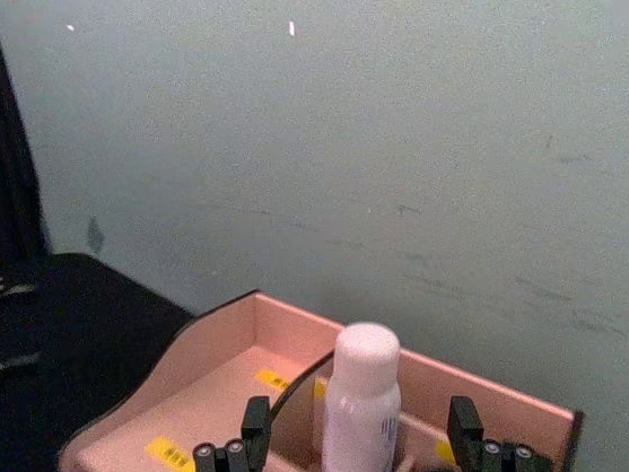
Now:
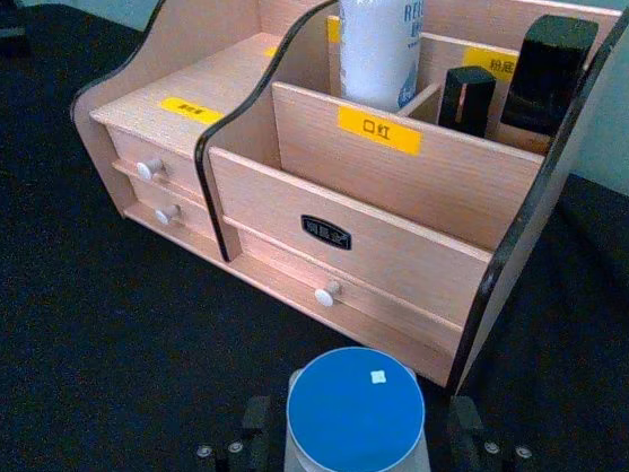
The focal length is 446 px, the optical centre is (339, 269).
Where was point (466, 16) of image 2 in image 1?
[438, 383]
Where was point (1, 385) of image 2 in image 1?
out of view
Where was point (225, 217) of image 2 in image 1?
out of view
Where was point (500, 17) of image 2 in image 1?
[468, 392]
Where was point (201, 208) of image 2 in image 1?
out of view
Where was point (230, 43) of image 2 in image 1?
[226, 360]
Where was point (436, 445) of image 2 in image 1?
out of view
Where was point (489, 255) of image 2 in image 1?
out of view
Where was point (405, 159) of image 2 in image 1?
out of view
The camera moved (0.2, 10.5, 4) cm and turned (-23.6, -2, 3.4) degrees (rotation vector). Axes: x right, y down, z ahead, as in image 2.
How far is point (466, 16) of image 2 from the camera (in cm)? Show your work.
Match in image 1: (438, 383)
Lens distortion: small
With the camera's turn undone = (438, 383) rotated by (23.6, 2, -3.4) degrees = (454, 190)
Disparity in y = 190 - 16 = 174 px
Pixels from centre = 190 - 269 = -79 px
Depth = (focal length × move down - pixels from centre × move ahead) / disparity = (446 × 10.5 - (-79) × 4) / 174 = (4683 - (-316)) / 174 = 4999 / 174 = 28.7 cm
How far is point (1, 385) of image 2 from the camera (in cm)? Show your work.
Match in image 1: out of view, so can't triangulate
Depth ≈ 24.7 cm
